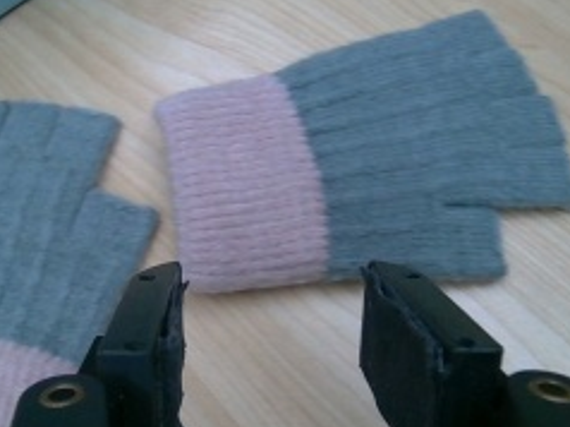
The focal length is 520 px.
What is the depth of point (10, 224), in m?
0.197
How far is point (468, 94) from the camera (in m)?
0.203
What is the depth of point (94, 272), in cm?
19.0
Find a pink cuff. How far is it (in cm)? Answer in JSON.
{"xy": [250, 200], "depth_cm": 18.3}
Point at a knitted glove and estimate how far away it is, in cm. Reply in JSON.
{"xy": [350, 159], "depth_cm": 19.1}
